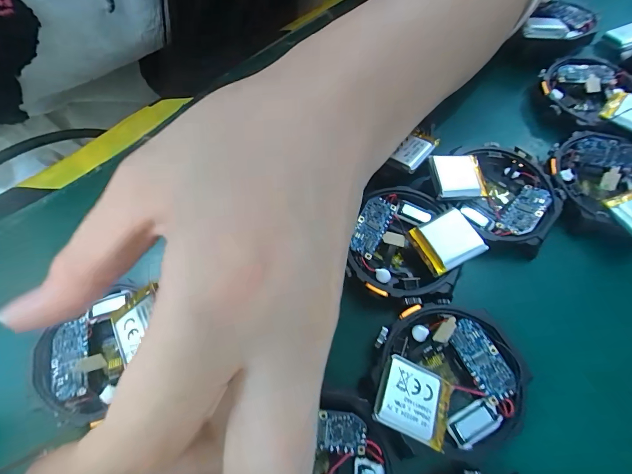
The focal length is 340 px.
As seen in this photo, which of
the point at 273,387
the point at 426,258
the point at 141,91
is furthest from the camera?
the point at 141,91

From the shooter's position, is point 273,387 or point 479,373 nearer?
point 273,387

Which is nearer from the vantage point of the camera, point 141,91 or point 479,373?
point 479,373

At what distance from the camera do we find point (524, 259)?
0.144 metres

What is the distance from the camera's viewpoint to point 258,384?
0.071m

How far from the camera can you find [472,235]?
13.4cm

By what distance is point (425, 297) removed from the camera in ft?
0.415

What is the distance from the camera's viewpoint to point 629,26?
19.8 cm

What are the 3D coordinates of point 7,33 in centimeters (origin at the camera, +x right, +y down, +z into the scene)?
(-13.1, -8.7, 14.3)

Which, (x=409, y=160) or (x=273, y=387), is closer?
(x=273, y=387)

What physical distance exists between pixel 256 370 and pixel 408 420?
0.059 metres

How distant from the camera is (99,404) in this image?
11.2 centimetres

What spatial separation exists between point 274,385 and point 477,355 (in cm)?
8.3

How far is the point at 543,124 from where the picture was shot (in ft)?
0.563

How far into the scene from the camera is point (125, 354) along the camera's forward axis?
117mm

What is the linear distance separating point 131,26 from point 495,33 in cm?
17.9

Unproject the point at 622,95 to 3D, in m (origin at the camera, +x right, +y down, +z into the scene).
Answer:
(0.148, -0.068, 0.162)

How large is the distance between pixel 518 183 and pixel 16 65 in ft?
0.784

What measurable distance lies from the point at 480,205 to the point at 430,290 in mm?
52

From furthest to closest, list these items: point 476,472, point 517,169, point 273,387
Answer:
point 517,169, point 476,472, point 273,387

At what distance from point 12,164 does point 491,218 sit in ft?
1.187

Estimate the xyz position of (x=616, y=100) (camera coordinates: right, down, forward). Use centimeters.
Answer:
(14.5, -6.6, 16.2)

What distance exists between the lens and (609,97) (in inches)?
6.53
